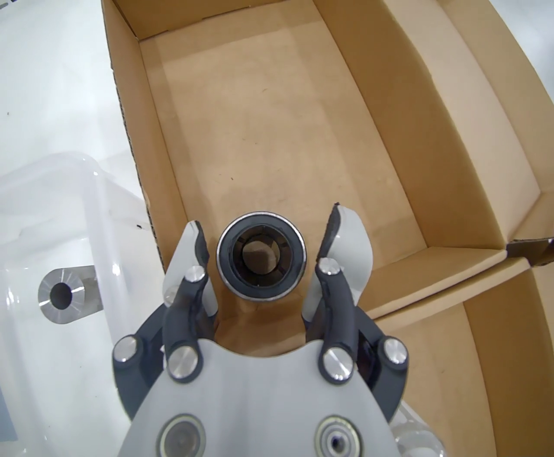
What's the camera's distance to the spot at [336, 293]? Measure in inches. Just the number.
3.0

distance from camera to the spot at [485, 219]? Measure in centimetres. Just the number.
12.8

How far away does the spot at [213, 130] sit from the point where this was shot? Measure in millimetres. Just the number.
197

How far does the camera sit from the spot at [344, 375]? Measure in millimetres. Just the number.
53

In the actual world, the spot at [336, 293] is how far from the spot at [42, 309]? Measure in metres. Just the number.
0.192

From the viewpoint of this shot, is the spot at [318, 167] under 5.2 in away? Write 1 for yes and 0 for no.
0

